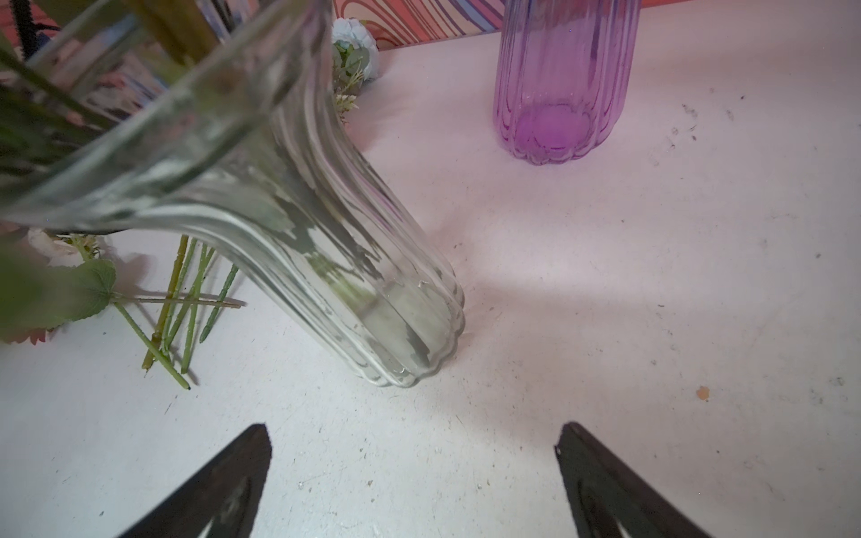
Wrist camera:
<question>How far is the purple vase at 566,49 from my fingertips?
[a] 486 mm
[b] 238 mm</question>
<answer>[b] 238 mm</answer>
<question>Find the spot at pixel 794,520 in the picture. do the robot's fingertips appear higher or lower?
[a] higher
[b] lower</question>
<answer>[a] higher</answer>
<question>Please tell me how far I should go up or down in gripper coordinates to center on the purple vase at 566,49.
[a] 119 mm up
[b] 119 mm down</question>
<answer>[a] 119 mm up</answer>
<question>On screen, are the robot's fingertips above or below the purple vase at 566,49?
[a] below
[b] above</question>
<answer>[a] below</answer>
